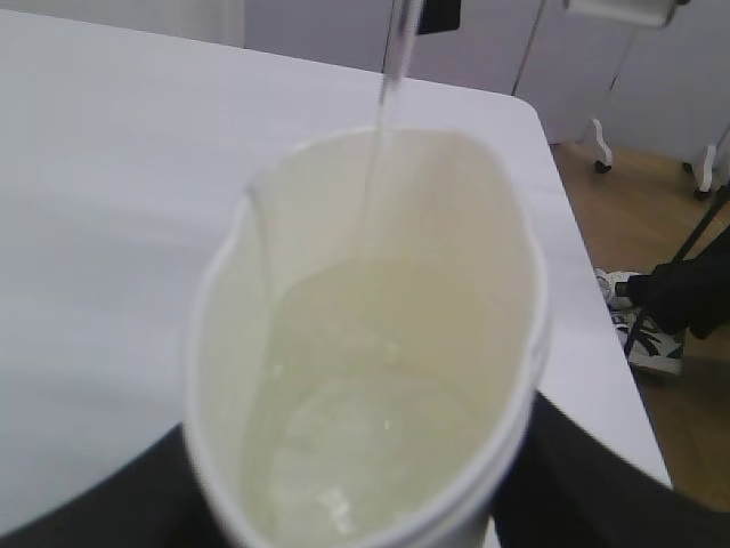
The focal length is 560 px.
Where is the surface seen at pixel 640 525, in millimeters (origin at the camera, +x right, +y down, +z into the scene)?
(31, 30, 64)

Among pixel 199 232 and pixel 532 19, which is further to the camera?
pixel 532 19

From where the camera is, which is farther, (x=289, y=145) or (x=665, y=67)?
(x=665, y=67)

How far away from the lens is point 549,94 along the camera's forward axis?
6.528 feet

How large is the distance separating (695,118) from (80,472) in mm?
2490

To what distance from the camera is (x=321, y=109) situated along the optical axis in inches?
17.06

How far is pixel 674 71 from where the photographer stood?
6.761 feet

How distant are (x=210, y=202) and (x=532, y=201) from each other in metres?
0.21

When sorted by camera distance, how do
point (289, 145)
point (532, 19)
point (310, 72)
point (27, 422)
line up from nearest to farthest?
1. point (27, 422)
2. point (289, 145)
3. point (310, 72)
4. point (532, 19)

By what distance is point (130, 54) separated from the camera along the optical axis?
17.67 inches

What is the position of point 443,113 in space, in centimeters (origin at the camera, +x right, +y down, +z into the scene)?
(6.4, -11.6, 46.1)

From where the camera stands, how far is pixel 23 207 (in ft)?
0.95

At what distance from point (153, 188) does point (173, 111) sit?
0.317 feet

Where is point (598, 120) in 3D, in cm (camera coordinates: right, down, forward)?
(88.5, -51.2, 214.6)

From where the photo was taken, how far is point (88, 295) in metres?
0.25

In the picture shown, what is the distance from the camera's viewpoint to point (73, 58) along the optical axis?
42.7 centimetres

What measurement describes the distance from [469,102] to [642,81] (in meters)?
1.91

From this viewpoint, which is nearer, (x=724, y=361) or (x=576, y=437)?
(x=576, y=437)

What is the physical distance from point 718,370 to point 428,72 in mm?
1122

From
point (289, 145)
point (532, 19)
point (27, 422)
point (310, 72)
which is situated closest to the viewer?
point (27, 422)

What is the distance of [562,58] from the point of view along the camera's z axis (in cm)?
190.8

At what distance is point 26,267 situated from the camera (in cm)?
25.9

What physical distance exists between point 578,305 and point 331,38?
57.63 inches
